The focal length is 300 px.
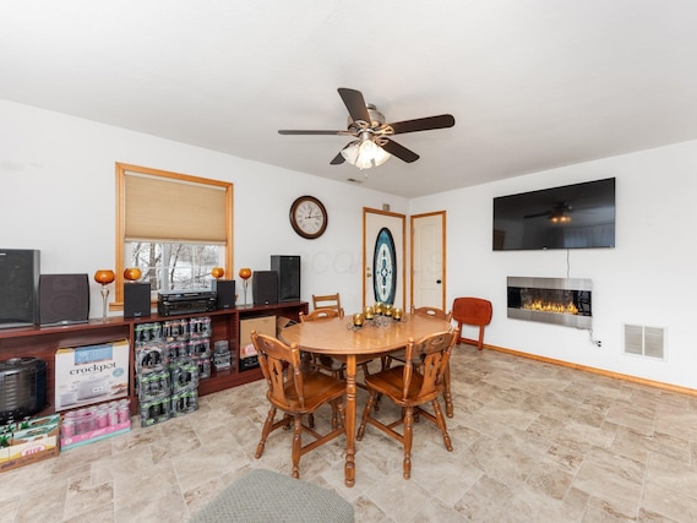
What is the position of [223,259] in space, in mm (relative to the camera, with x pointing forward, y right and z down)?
(3457, -1393, -29)

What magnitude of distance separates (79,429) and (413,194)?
472 cm

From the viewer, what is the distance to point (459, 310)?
4422mm

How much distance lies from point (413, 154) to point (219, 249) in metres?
2.37

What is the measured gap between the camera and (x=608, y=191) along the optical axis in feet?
10.2

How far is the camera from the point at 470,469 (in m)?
1.79

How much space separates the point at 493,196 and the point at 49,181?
4833 mm

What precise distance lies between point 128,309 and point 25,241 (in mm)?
888

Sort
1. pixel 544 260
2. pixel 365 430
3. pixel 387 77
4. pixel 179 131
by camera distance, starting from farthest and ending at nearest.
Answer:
pixel 544 260 > pixel 179 131 > pixel 365 430 > pixel 387 77

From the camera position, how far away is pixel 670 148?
2789mm

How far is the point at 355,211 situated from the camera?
182 inches

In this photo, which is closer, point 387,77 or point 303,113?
point 387,77

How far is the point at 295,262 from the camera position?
11.8ft

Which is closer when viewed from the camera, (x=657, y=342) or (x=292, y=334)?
(x=292, y=334)

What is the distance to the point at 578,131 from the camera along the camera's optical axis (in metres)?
2.57

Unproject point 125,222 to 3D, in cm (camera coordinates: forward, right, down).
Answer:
(290, -205, -36)

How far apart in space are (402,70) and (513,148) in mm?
1821

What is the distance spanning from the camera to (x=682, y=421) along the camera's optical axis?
2.21 meters

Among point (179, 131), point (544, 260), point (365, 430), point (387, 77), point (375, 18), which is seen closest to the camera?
point (375, 18)

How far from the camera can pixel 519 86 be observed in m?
1.94

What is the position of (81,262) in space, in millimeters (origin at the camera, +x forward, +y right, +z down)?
(2689, -2262, 10)

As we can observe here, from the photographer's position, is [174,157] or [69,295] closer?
[69,295]

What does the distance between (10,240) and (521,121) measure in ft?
13.6
